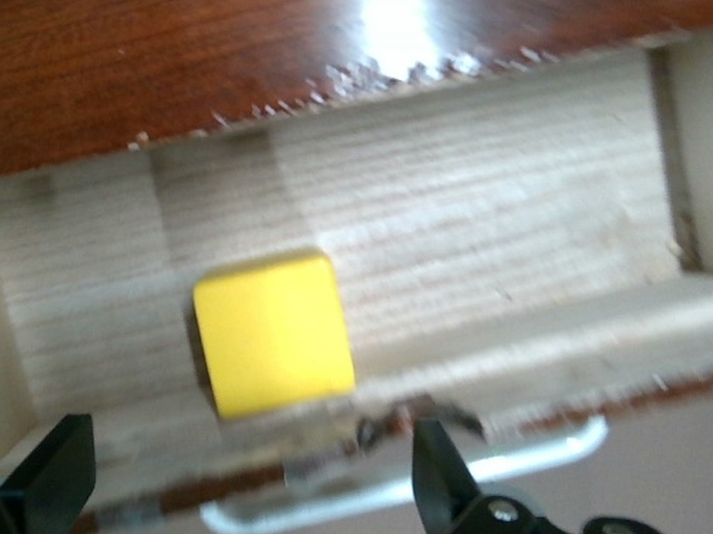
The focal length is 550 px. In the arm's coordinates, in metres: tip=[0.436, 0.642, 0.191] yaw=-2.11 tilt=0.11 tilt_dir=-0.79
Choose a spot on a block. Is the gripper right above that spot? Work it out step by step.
Block: at (270, 335)
Spot straight below the gripper: (261, 404)
Error right in the image: about 0.004 m
Error up in the image: about 0.025 m
Image right, in the arm's axes = (cos(yaw), sin(yaw)) = (cos(-2.11), sin(-2.11)) = (-0.513, -0.858)
Image up, in the arm's axes = (-sin(yaw), cos(yaw)) = (0.858, -0.513)
Move = error right * image right + error up * image up = 0.004 * (-0.513, -0.858) + 0.025 * (0.858, -0.513) = (0.019, -0.016) m
Target = tip + move = (0.436, 0.642) + (0.019, -0.016) = (0.455, 0.626) m
Length of the move = sqrt(0.019^2 + (-0.016)^2) = 0.025 m
Lined up (within 0.02 m)? 0.025 >= 0.02, so no
